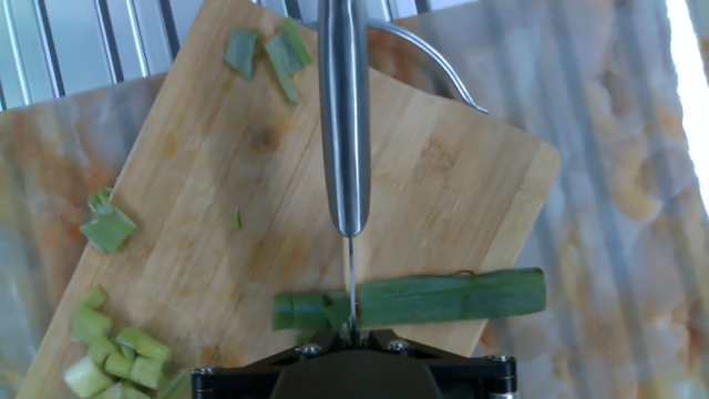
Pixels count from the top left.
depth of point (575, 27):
12.3 inches
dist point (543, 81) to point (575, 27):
1.5 inches
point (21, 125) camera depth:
12.8 inches
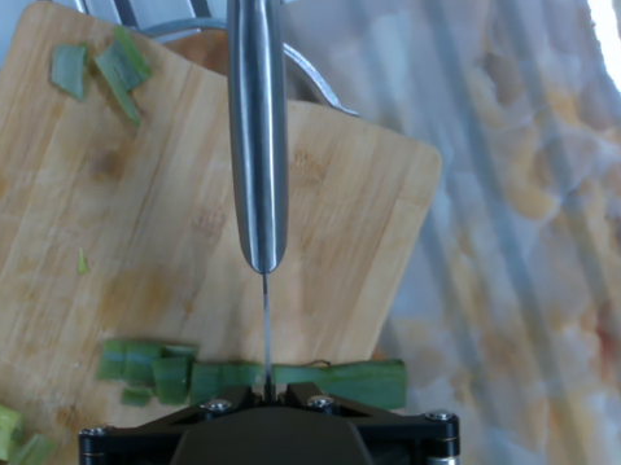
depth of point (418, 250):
13.1 inches
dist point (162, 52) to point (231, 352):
6.5 inches
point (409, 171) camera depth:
12.4 inches
